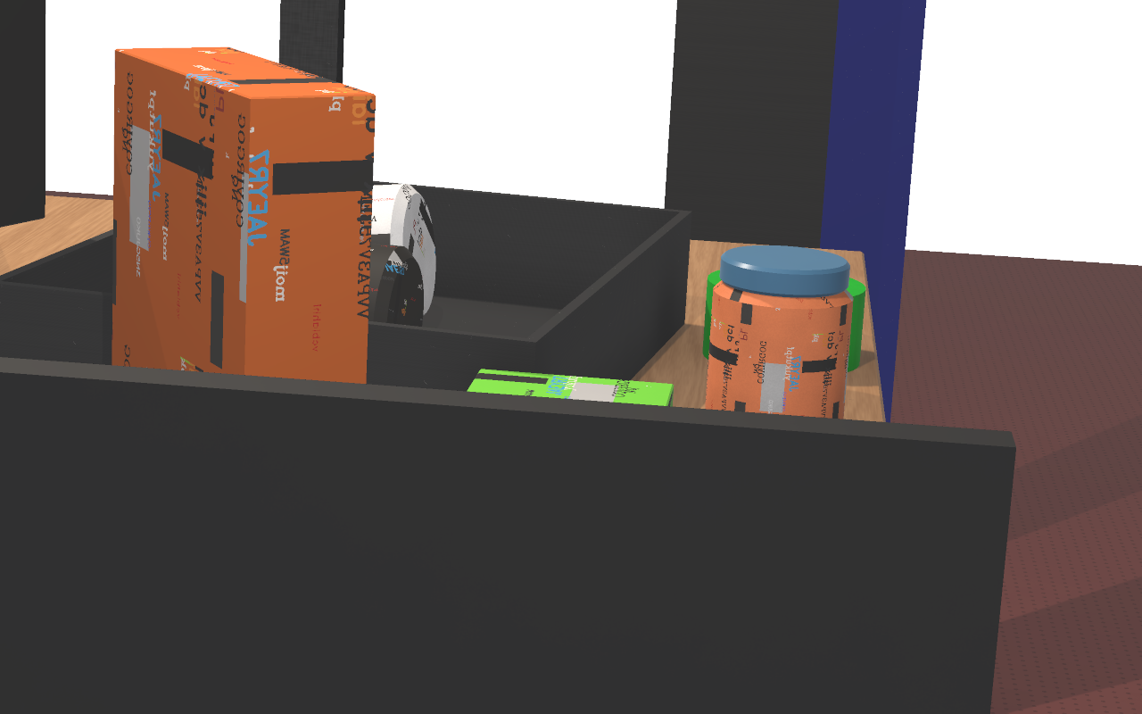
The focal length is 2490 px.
| estimated depth of the box near [240, 216] | 1.10m |
| estimated depth of the spot at pixel [426, 249] | 1.53m |
| estimated depth of the jar near [780, 332] | 1.33m |
| estimated depth of the spot at pixel [358, 333] | 1.13m |
| estimated depth of the spot at pixel [638, 314] | 1.48m |
| estimated depth of the spot at pixel [815, 330] | 1.33m |
| the spot at pixel [1119, 312] depth | 5.31m |
